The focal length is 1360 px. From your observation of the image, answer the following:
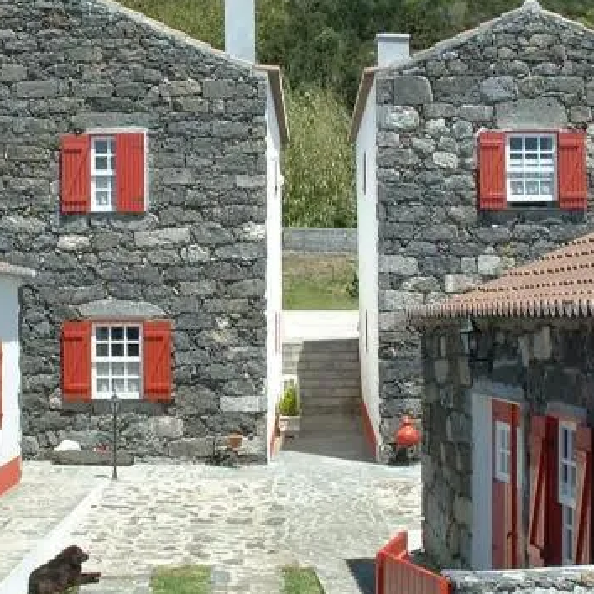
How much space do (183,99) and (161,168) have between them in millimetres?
1020

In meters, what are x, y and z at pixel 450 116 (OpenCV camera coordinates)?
(2.13, -2.51, 19.05)

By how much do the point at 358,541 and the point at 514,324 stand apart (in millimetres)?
5846

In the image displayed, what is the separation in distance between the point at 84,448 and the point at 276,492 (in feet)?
11.5

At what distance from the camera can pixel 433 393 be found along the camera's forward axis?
453 inches

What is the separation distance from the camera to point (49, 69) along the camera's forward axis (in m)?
19.2

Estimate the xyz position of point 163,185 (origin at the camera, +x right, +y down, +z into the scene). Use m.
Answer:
(-1.89, -1.58, 19.23)

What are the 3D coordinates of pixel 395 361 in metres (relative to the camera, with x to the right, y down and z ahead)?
(1.38, 0.91, 19.22)

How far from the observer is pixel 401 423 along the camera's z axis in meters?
19.2

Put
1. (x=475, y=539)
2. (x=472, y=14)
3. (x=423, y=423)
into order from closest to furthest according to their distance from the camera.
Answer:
(x=475, y=539) < (x=423, y=423) < (x=472, y=14)

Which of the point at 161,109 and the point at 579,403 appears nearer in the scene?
the point at 579,403

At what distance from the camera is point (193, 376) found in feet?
63.3

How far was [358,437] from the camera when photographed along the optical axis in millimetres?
22480

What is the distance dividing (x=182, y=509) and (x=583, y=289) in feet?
28.9

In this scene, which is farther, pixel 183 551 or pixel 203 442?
pixel 203 442

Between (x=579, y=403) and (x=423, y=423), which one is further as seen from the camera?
(x=423, y=423)

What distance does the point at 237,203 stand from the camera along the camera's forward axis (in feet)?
63.2

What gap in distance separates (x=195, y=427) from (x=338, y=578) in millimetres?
7119

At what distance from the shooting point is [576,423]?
7.70 metres

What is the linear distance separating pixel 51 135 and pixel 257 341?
4153 millimetres

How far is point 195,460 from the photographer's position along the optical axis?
19311mm

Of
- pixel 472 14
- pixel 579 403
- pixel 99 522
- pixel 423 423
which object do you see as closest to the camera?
pixel 579 403

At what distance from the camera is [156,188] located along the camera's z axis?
63.1ft
